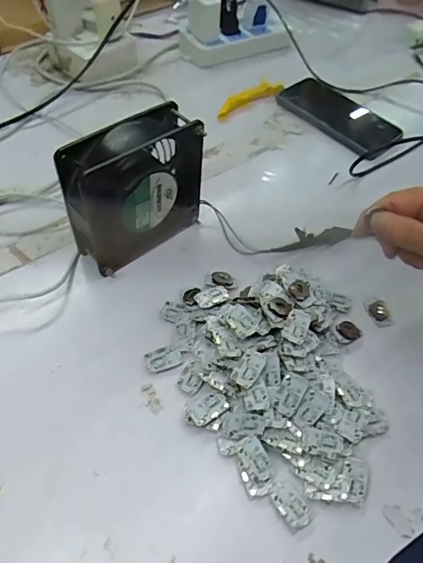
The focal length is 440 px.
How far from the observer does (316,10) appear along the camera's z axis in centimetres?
75.4

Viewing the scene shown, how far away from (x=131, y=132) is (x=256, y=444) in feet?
0.83

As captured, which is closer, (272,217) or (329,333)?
(329,333)

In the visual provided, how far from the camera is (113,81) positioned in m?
0.59

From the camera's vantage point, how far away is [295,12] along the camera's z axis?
29.90 inches

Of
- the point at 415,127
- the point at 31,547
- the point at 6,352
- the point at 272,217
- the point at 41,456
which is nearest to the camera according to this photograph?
the point at 31,547

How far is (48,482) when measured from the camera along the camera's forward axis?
0.30m

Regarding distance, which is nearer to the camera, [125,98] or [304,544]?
[304,544]

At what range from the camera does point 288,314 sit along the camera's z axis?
36.2cm

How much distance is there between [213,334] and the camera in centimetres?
35.7

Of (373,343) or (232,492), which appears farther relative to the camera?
(373,343)

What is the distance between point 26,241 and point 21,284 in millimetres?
50

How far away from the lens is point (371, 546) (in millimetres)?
294

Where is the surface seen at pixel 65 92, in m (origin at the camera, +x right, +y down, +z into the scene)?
(-0.188, -0.243, 0.570)

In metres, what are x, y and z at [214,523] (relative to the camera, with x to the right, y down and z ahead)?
(0.002, 0.161, 0.295)

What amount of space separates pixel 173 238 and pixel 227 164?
0.14 m

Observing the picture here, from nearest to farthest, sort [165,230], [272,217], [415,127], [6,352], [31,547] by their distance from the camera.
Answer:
[31,547] < [6,352] < [165,230] < [272,217] < [415,127]

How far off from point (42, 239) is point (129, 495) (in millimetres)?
250

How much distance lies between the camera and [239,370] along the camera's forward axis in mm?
333

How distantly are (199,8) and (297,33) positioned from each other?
0.593 feet

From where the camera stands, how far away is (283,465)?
317 millimetres

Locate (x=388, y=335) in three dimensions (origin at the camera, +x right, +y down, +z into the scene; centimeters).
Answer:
(15.8, 4.8, 39.3)

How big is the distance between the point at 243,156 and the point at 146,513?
1.294 feet
